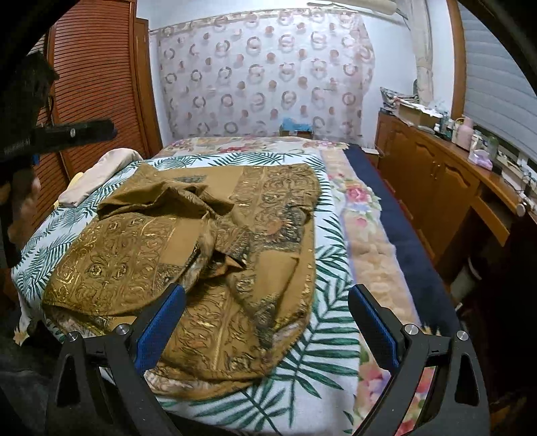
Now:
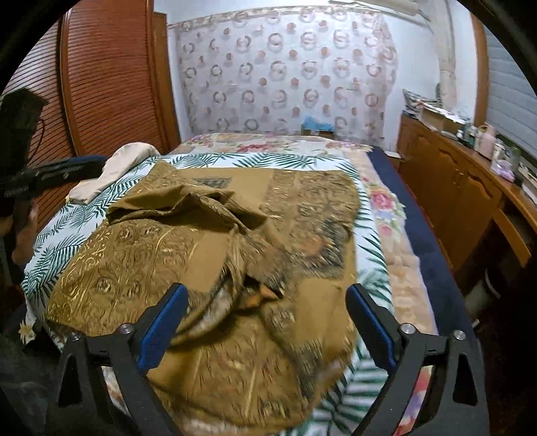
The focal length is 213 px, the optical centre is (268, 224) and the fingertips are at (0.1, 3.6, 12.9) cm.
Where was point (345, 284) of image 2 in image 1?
[303, 257]
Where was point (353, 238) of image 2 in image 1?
[312, 220]
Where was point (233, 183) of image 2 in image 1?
[207, 179]
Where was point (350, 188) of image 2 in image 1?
[312, 178]
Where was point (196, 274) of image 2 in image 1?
[174, 251]
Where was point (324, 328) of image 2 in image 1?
[279, 290]
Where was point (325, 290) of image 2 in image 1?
[281, 260]
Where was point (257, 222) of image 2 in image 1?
[226, 209]
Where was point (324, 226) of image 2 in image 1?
[284, 210]
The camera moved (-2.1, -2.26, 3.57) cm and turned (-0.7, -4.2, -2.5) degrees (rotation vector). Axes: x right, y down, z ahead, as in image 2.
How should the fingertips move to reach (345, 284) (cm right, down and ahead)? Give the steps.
Same point in image 1: (303, 257)
Lens distortion: too large to triangulate
Depth ≈ 18.0 cm
Right of the camera ≈ 7.1 cm
Down from the camera ≈ 5.4 cm
Offset = (right, down, depth) - fingertips = (7.1, 5.4, 18.0) - (0.1, 3.6, 12.9) = (7.0, 1.8, 5.1) cm
Between the fingers? no
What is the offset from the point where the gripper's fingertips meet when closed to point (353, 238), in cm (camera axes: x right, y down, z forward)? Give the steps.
Same point in image 1: (312, 220)
Lens distortion: too large to triangulate
Depth ≈ 23.0 cm
Right of the camera ≈ 9.8 cm
Down from the camera ≈ 1.6 cm
Offset = (right, down, depth) - fingertips = (9.8, 1.6, 23.0) - (0.1, 3.6, 12.9) = (9.7, -2.0, 10.1) cm
Between the fingers? no
